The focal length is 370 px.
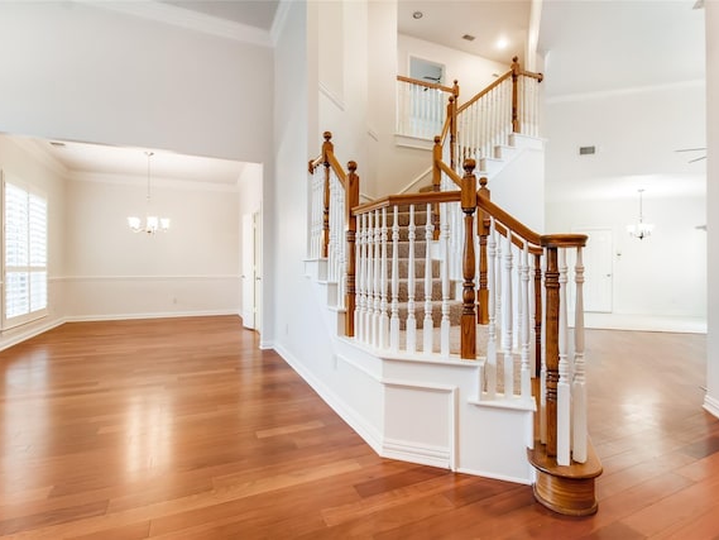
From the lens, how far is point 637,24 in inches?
184

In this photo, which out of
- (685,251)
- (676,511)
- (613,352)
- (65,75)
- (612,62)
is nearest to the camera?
(676,511)

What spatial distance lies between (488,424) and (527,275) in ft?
2.62

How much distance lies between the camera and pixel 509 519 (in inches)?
61.9

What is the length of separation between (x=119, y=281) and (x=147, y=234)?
1.06 metres

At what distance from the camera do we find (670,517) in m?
1.56

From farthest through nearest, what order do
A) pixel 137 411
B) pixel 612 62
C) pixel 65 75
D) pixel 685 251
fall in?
pixel 685 251
pixel 612 62
pixel 65 75
pixel 137 411

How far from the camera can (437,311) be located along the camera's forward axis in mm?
2883

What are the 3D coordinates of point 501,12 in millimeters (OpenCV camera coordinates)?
(2257, -4102, 5841)

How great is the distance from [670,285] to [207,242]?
1005 cm

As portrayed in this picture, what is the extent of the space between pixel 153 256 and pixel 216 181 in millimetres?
2011

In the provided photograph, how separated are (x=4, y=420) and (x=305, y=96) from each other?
11.4ft

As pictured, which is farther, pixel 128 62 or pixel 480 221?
pixel 128 62

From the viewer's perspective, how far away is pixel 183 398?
3046 mm

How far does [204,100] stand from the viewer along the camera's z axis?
446 centimetres

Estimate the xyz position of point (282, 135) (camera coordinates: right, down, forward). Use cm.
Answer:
(-91, -158, 440)

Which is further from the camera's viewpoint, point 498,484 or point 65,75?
point 65,75

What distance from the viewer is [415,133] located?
5803mm

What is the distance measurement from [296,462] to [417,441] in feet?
2.25

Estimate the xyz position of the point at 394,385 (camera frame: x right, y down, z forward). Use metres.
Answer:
(0.20, 0.66, 2.12)

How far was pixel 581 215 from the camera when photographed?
27.1 feet

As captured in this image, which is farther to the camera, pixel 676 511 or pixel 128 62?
pixel 128 62

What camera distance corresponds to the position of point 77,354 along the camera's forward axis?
4.59 meters
